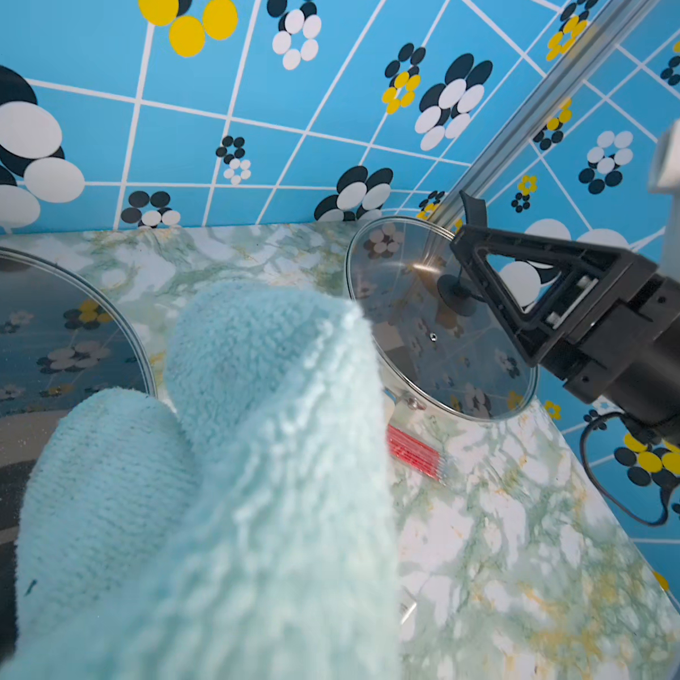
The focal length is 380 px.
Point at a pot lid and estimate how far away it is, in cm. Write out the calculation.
Pixel: (442, 341)
Edge pixels: (369, 223), (495, 418)
Apparent size = √((495 − 369)² + (418 − 223)²) = 232 px
Real size ≈ 29.9 cm
Depth = focal length × real size / apparent size = 380 × 29.9 / 232 = 49.0 cm
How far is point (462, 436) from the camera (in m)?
0.54
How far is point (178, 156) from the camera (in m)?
0.45
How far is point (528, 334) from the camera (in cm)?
19.8
